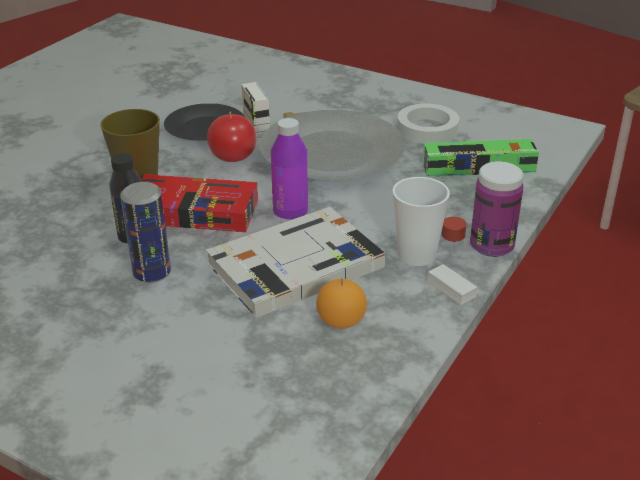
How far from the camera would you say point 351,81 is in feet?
5.733

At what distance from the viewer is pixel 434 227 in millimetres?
1207

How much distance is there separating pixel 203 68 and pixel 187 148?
33.3 cm

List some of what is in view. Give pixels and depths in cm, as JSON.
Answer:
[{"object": "block", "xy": [452, 284], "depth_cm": 118.0}]

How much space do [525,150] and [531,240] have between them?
0.185 metres

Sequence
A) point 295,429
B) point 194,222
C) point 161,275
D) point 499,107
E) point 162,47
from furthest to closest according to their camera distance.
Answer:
point 162,47 → point 499,107 → point 194,222 → point 161,275 → point 295,429

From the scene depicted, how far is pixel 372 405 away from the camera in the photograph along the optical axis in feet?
3.365

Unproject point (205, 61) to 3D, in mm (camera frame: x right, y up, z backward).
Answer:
(-236, 367, -1831)

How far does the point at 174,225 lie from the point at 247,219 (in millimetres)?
110

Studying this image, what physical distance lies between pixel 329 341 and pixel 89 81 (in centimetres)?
90.4

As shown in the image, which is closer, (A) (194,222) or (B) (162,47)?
(A) (194,222)

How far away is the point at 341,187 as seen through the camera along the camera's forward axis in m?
1.421

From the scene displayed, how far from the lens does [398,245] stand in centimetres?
124.8

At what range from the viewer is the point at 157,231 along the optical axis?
1.174 meters

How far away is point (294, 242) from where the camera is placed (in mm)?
1253

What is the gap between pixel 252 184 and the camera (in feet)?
4.474

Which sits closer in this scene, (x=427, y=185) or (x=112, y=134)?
(x=427, y=185)

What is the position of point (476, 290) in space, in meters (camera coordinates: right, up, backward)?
(0.207, -0.067, -1.179)
